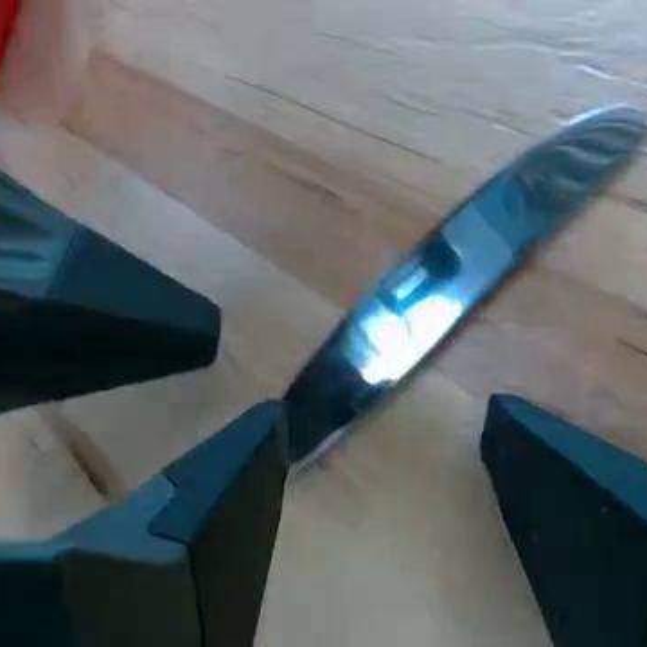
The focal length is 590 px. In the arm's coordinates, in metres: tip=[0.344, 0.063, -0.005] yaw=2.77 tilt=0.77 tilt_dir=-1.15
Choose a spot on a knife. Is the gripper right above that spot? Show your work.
Knife: at (486, 234)
Spot straight below the gripper: (419, 424)
Gap right in the picture ≈ 0.016 m
Gap up in the picture ≈ 0.035 m
Picture right, in the arm's axes = (cos(yaw), sin(yaw)) = (cos(2.77), sin(2.77)) = (-0.932, 0.363)
Picture up, in the arm's axes = (-sin(yaw), cos(yaw)) = (-0.363, -0.932)
Move = gap right × picture right + gap up × picture up = 0.016 × (-0.932, 0.363) + 0.035 × (-0.363, -0.932) = (-0.028, -0.027) m
Goal = tip + move = (0.344, 0.063) + (-0.028, -0.027) = (0.316, 0.036) m
Length of the move = √((-0.028)² + (-0.027)²) = 0.039 m
Lined up (within 0.02 m)? 0.039 ≥ 0.02, so no
